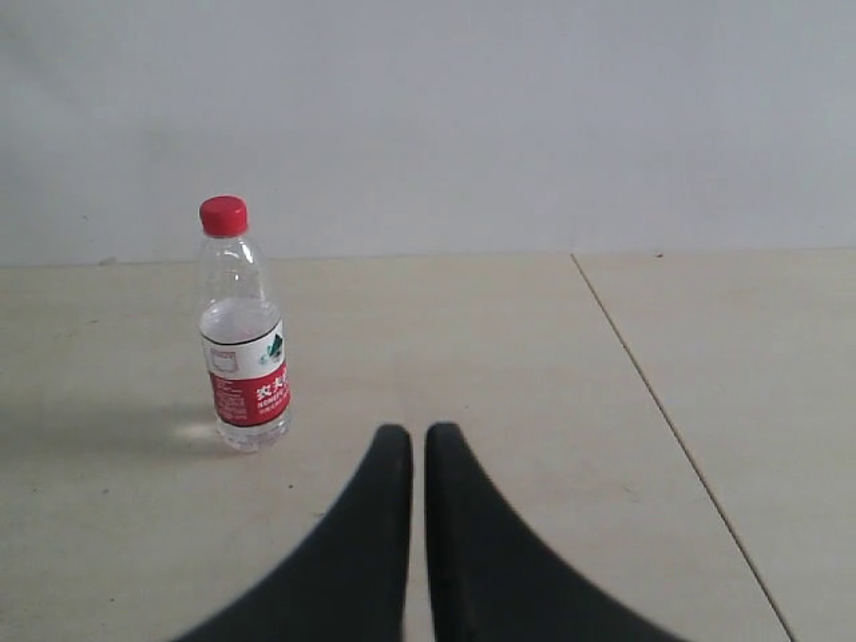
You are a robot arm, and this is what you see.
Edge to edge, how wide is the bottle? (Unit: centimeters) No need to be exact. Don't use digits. Six centimetres.
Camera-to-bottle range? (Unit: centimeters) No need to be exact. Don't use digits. Fifty-two centimetres.
